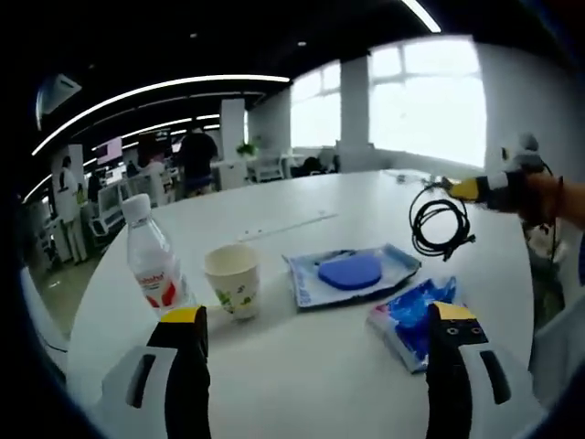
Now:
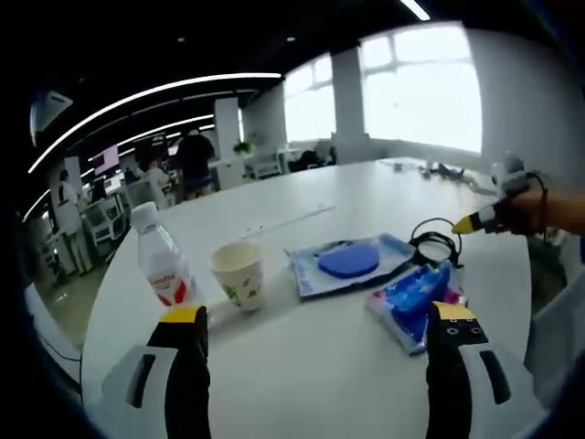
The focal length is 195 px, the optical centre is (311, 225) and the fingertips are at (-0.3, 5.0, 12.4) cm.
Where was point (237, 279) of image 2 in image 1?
[231, 285]
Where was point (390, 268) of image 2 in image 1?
[394, 281]
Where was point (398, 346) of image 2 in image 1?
[401, 364]
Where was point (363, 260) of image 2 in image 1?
[365, 271]
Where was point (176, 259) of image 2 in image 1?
[167, 258]
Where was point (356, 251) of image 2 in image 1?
[359, 261]
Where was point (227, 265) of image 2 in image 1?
[221, 269]
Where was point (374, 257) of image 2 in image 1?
[377, 269]
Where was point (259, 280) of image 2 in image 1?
[254, 287]
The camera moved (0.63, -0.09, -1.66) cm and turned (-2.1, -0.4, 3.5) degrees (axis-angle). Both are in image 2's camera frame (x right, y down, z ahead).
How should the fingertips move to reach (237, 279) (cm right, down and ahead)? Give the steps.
Same point in image 1: (231, 285)
Lens distortion: small
Without the rotation = (231, 285) rotated by (2.1, 0.4, -3.5) degrees = (237, 282)
Shift in y = 282 − 279 = 3 px, too small to triangulate
Depth ≈ 21.0 cm
Right of the camera ≈ -8.7 cm
Down from the camera ≈ 6.3 cm
From the fingertips = (right, down, depth) − fingertips = (-8.7, 6.3, 21.0) − (-0.3, 5.0, 12.4) = (-8.4, 1.3, 8.6) cm
Between the fingers? no
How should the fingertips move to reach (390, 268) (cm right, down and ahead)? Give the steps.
Same point in image 1: (394, 281)
Lens distortion: small
Without the rotation = (394, 281) rotated by (2.1, 0.4, -3.5) degrees = (398, 268)
Shift in x = 398 − 390 = 8 px, too small to triangulate
Depth ≈ 29.3 cm
Right of the camera ≈ 12.9 cm
Down from the camera ≈ 7.0 cm
From the fingertips = (right, down, depth) − fingertips = (12.9, 7.0, 29.3) − (-0.3, 5.0, 12.4) = (13.2, 2.0, 16.9) cm
Between the fingers? no
